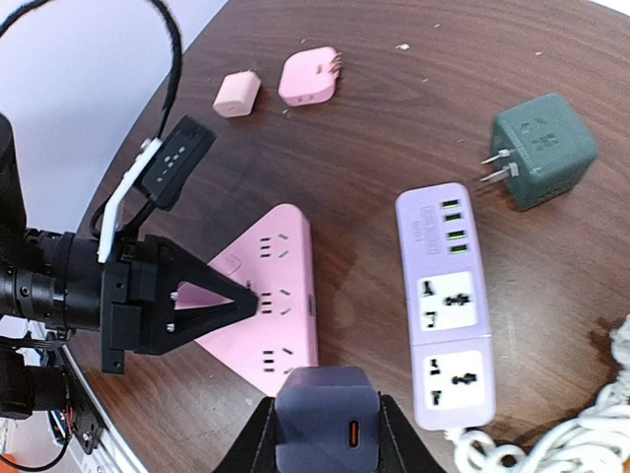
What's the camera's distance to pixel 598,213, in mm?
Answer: approx. 191 millimetres
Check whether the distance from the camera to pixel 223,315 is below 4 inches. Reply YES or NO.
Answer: NO
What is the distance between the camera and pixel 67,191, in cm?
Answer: approx. 42 centimetres
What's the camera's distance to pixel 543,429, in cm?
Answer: approx. 17 centimetres
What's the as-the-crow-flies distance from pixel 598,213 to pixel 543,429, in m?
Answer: approx. 0.16 metres
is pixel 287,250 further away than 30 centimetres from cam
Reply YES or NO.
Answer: NO
